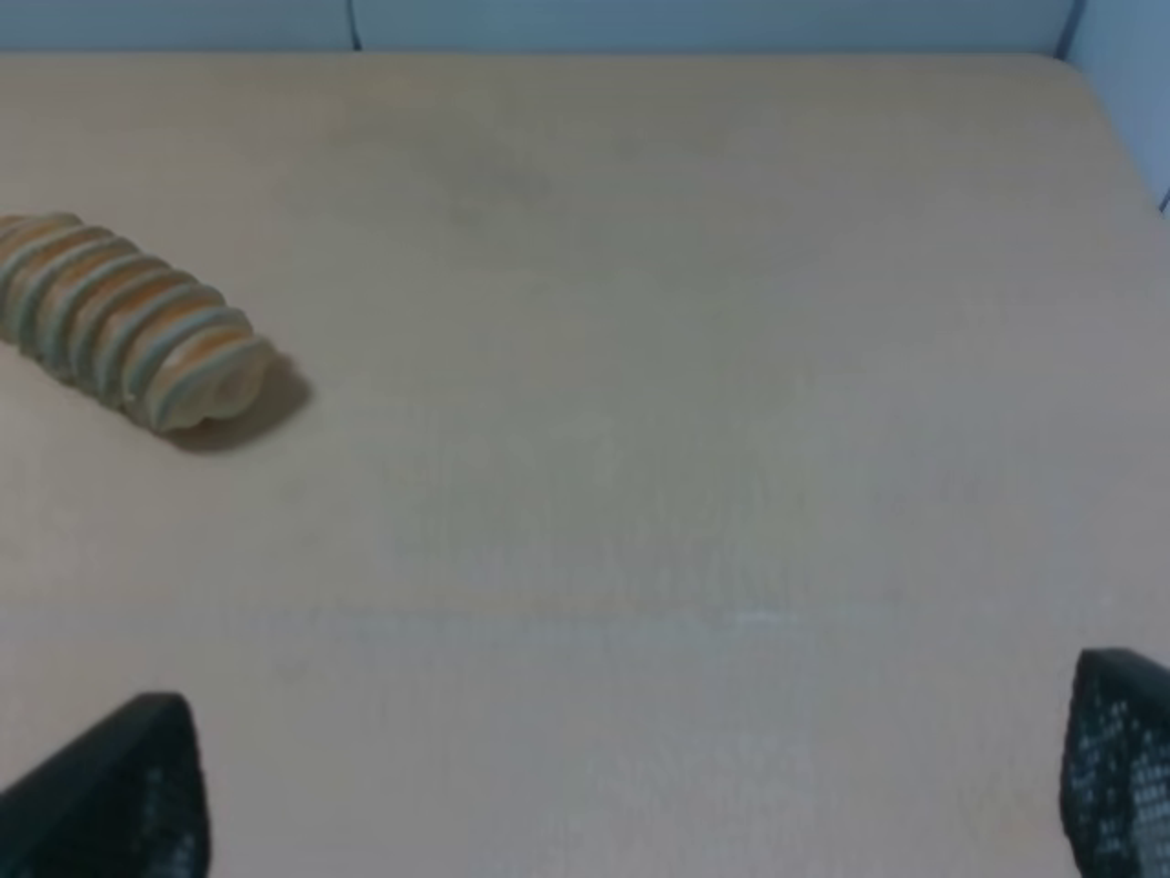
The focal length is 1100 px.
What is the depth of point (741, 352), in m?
0.478
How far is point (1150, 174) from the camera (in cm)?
56.2
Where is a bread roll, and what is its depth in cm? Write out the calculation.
Position in the image: (130, 337)
Edges: (81, 391), (154, 258)
Span in pixels = √((154 - 81)² + (391 - 258)²) = 152 px
Actual span ≈ 6.0 cm
Depth = focal length × actual span / span in pixels = 1100 × 6.0 / 152 = 43.4 cm
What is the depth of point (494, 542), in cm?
40.9
